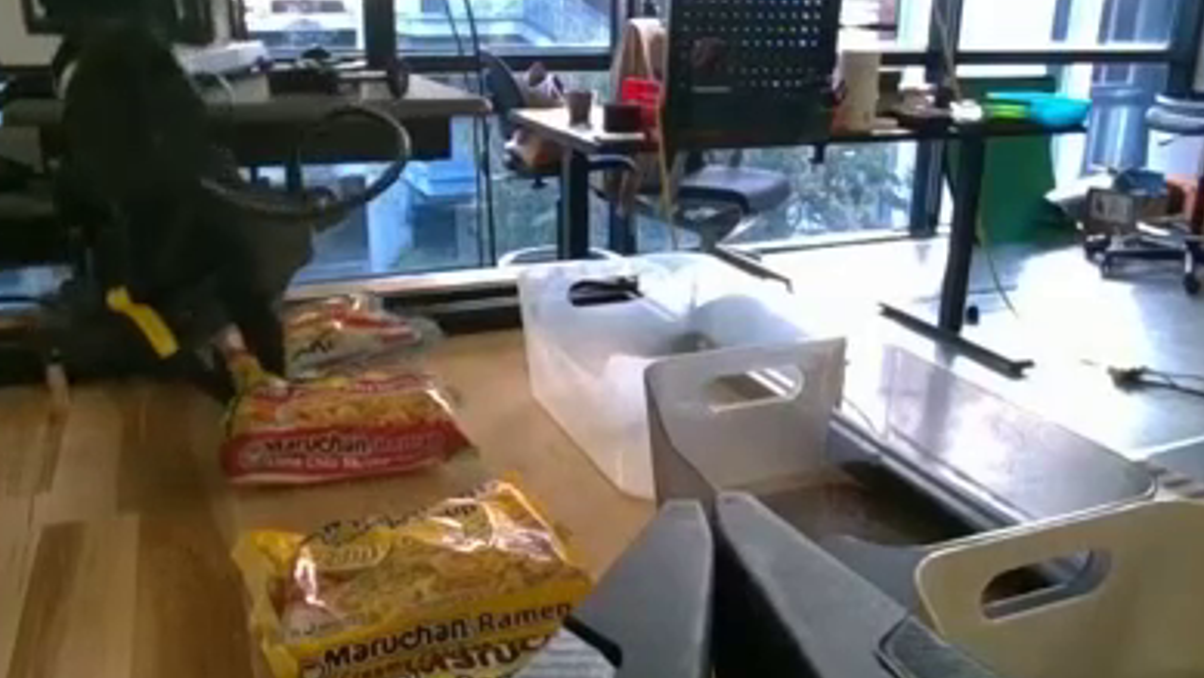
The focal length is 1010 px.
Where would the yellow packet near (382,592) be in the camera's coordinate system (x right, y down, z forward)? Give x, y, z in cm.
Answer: (-9.0, 8.6, 38.5)
